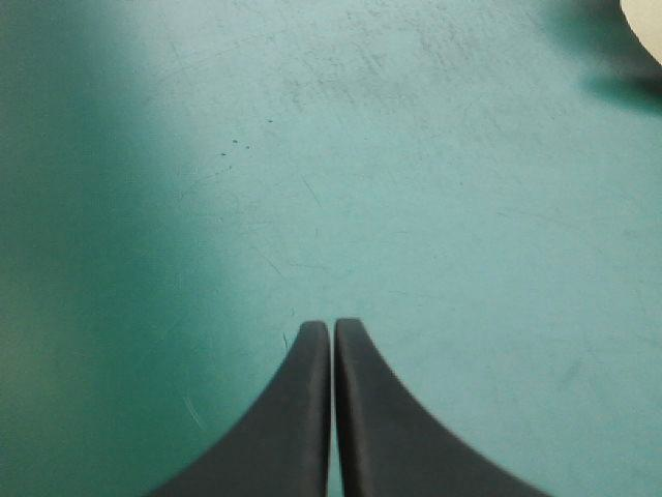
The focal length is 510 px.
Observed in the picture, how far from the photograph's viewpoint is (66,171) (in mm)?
333

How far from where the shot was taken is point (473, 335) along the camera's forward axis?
10.67 inches

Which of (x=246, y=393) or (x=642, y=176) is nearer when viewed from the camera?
(x=246, y=393)

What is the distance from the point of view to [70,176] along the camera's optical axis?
1.086ft

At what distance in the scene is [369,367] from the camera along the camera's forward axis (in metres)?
0.093

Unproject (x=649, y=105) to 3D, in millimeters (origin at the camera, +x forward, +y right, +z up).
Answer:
(371, 231, 85)

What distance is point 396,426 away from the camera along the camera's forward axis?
0.074 m

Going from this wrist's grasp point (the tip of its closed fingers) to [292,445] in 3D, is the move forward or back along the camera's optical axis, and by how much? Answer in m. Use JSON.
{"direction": "back", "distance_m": 0.051}

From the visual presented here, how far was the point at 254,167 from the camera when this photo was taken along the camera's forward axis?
33.7cm

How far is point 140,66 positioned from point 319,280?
0.753 feet

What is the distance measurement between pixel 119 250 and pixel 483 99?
268mm

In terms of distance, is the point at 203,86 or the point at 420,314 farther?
the point at 203,86

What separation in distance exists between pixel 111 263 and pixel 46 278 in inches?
1.38

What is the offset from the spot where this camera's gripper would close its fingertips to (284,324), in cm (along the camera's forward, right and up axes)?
(15.4, -2.4, -2.3)

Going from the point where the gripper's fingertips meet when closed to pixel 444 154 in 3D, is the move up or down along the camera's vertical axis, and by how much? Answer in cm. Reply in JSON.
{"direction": "up", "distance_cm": 7.7}

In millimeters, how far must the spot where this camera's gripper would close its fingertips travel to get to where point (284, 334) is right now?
155

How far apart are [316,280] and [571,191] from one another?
0.173 meters

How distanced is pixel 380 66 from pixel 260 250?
18.4 centimetres

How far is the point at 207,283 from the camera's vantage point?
28.8 cm

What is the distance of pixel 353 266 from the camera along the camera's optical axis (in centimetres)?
29.5

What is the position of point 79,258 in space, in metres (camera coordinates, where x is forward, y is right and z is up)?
(0.297, -0.142, -0.020)

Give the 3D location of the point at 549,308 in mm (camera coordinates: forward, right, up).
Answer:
(280, 121, -46)

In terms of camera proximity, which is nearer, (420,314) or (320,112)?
(420,314)

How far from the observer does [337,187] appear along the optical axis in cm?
32.8

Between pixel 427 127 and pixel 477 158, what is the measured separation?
0.041m
